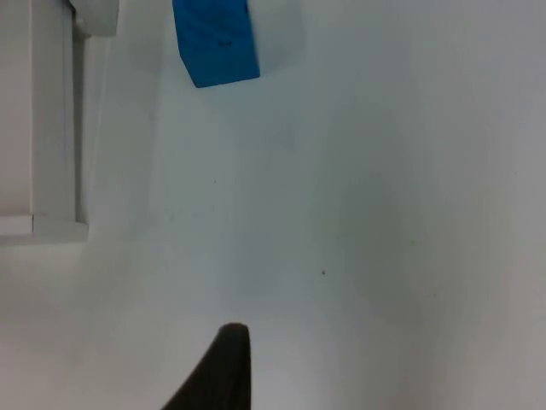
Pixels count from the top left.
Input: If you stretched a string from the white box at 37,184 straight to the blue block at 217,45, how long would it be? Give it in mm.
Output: 144
